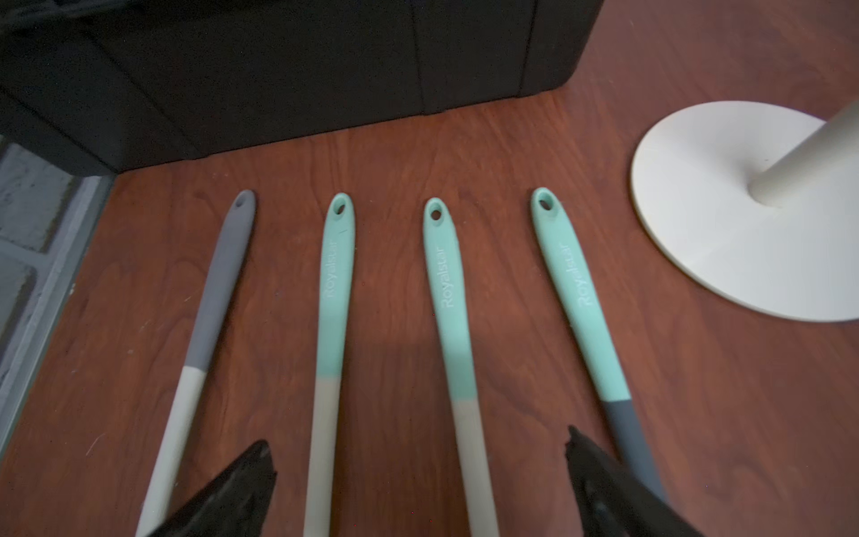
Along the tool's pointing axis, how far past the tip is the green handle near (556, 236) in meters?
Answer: 0.097 metres.
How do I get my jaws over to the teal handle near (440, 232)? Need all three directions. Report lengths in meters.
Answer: The fingertips need to go 0.010 metres to the right, 0.031 metres up and 0.105 metres forward.
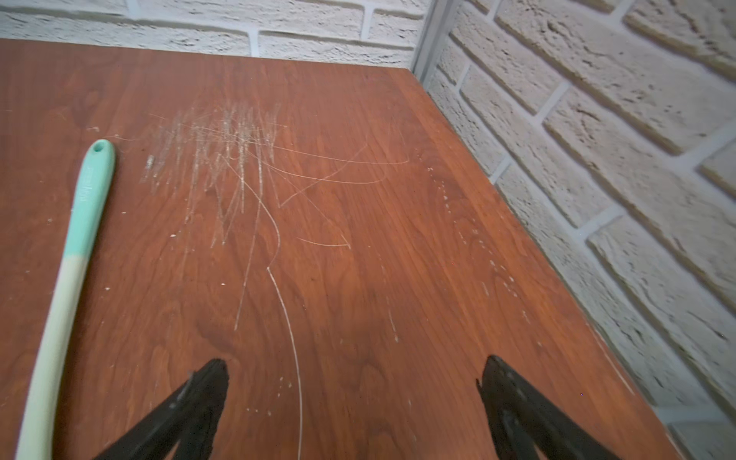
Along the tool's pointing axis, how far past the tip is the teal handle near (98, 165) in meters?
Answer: 0.127 metres.
